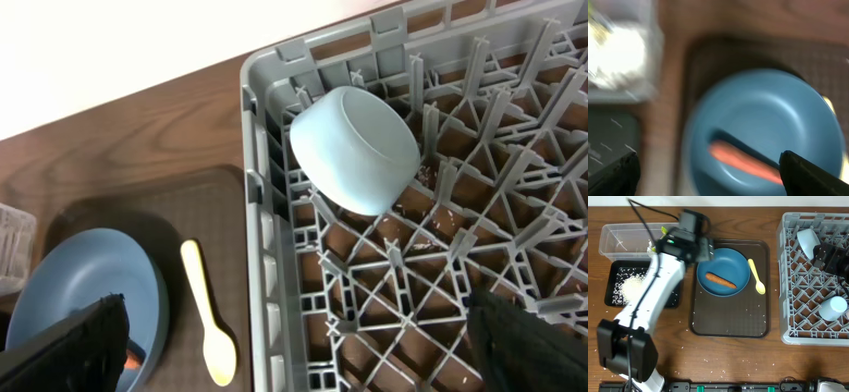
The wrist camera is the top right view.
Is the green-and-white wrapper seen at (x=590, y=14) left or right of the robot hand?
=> left
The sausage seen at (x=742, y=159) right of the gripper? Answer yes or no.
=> yes
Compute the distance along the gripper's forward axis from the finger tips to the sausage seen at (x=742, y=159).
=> 115 millimeters
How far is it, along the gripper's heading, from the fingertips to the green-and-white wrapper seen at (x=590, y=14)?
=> 151 millimeters
